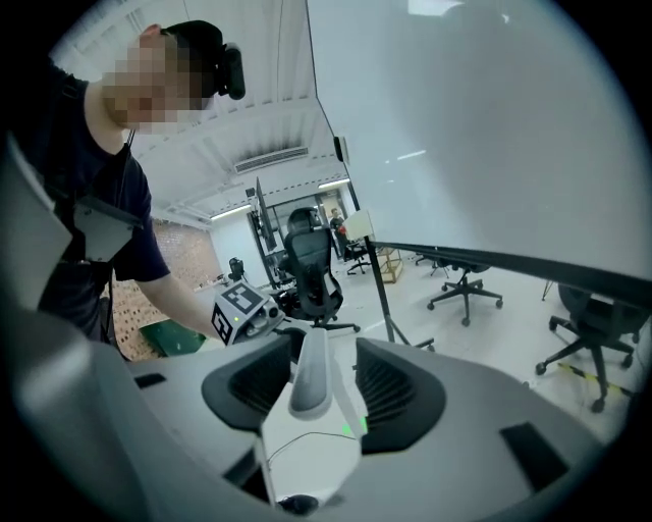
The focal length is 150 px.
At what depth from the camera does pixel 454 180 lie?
0.16m

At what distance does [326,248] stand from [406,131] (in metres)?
1.06

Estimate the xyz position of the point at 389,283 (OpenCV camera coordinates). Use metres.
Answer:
(0.964, 0.378, 2.169)

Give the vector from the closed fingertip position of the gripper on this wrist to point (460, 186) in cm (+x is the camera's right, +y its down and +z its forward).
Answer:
(18.6, -14.8, 4.5)

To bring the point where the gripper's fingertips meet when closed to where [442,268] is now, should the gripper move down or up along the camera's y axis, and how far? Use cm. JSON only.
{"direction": "down", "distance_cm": 9.5}

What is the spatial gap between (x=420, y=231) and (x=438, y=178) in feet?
0.41

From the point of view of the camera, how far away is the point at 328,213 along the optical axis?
442.9 cm

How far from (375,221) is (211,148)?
289.0cm

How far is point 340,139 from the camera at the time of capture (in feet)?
1.76

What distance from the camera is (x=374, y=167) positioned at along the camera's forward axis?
394 mm

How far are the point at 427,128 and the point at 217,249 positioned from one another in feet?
16.93

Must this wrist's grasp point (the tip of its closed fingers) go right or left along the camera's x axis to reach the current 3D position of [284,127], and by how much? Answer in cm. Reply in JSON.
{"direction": "left", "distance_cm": 66.6}

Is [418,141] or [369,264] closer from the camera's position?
[418,141]

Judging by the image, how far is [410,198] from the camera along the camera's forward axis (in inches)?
11.28

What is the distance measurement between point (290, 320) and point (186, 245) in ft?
14.14

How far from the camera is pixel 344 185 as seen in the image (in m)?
4.13

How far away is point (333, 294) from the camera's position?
1185 millimetres

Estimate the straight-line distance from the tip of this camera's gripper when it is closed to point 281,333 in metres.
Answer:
0.16

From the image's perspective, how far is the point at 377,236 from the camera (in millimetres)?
582

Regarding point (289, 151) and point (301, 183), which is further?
point (301, 183)

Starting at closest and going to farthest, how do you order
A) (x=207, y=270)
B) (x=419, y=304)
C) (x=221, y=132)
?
(x=419, y=304) → (x=221, y=132) → (x=207, y=270)

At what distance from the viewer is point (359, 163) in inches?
19.70

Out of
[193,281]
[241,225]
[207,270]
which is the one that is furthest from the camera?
[241,225]

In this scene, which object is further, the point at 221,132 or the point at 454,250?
the point at 221,132

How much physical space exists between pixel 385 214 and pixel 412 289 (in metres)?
1.68

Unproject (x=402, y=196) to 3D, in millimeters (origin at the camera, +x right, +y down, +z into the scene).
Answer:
(176, -141, 312)

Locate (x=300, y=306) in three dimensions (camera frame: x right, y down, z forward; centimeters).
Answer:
(-18.8, 36.4, 113.0)
